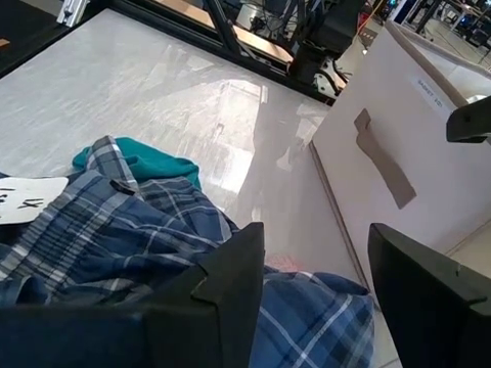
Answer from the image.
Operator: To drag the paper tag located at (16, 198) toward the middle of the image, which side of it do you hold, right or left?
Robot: Right
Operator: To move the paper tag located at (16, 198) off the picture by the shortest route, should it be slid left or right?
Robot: Left
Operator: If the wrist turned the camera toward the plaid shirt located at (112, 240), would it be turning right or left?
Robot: Left
